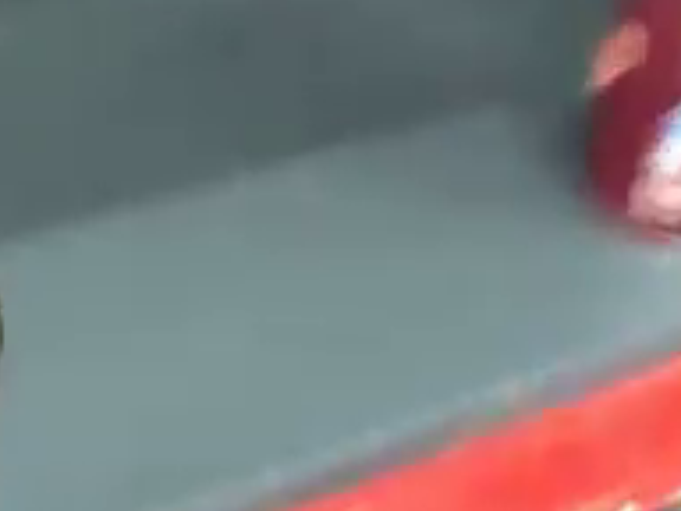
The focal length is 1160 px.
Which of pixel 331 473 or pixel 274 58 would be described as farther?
pixel 274 58

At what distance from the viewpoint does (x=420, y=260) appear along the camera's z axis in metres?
0.349

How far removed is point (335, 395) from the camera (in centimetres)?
30.6

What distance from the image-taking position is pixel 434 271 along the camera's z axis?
1.133 feet

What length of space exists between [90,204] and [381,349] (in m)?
0.104

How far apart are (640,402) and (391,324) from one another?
0.073 metres

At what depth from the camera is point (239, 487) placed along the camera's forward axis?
28.2 cm

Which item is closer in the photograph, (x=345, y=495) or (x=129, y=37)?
(x=345, y=495)

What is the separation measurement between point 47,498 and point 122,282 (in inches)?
3.03

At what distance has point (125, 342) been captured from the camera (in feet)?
1.040

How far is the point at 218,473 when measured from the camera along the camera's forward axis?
0.934ft

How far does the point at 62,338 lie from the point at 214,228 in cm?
6.1

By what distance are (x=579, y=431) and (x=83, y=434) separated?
134 mm

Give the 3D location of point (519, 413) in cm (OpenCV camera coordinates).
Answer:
(4.8, 4.3, 31.0)

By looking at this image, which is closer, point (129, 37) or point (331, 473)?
point (331, 473)

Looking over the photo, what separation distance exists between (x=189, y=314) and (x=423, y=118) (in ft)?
0.397

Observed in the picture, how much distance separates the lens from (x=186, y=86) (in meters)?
0.406

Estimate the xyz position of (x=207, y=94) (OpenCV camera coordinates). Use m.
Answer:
(-0.045, -0.054, 0.405)

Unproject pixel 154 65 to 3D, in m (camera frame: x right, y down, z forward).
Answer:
(-0.065, -0.065, 0.415)

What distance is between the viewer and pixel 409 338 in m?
0.324

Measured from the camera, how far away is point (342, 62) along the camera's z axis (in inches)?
16.65
